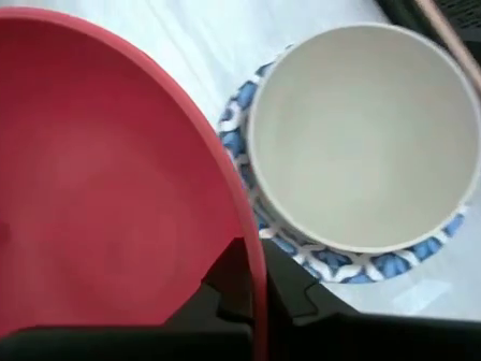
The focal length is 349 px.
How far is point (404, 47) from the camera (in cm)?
23.7
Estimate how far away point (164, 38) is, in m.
0.354
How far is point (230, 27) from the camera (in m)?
0.354
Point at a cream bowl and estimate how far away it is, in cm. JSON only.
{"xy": [363, 133], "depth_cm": 29.2}
